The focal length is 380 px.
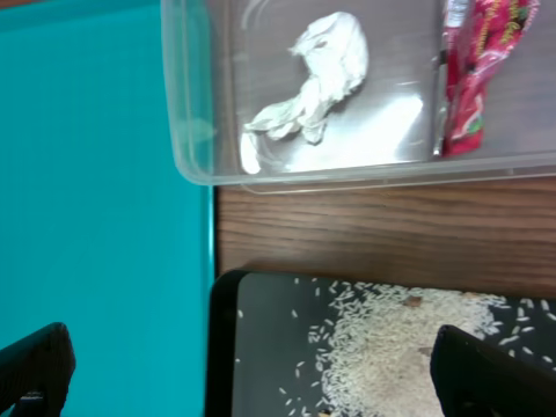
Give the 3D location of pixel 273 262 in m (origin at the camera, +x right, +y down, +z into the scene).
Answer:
(-0.004, 0.045, 0.313)

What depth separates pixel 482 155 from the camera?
0.281 m

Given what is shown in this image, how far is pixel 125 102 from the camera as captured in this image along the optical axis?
13.25 inches

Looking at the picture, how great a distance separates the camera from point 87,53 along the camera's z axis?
0.344 meters

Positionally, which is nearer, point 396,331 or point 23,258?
point 396,331

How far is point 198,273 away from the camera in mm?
323

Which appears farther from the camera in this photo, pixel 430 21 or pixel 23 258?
pixel 23 258

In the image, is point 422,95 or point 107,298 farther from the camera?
point 107,298

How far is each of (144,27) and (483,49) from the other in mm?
275

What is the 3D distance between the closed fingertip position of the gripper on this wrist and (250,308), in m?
0.225

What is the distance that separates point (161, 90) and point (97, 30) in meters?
0.093

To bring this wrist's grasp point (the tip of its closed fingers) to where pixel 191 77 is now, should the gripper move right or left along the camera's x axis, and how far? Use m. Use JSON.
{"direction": "left", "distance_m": 0.048}

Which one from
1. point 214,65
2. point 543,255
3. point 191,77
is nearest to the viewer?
point 191,77

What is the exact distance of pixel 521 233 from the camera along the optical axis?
279mm

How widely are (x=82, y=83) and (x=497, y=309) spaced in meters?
0.399

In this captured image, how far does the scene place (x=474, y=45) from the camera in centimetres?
24.8

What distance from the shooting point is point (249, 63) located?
313 mm

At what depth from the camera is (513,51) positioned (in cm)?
27.7

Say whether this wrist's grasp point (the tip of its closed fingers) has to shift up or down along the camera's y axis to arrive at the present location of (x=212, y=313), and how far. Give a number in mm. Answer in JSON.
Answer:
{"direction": "down", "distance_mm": 45}

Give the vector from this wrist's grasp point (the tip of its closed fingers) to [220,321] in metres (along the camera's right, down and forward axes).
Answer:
(-0.039, 0.055, 0.202)

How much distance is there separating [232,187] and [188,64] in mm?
118

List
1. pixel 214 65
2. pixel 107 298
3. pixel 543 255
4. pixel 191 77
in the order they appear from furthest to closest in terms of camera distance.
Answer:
pixel 107 298 > pixel 214 65 > pixel 543 255 > pixel 191 77

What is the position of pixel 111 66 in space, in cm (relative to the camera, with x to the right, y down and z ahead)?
(-15.6, -13.3, 34.0)

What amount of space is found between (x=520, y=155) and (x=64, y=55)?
0.402 metres

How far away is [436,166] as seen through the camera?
28.1cm

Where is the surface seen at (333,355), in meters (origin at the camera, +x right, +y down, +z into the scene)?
(0.043, 0.116, 0.300)

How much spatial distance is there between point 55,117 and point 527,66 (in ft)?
1.317
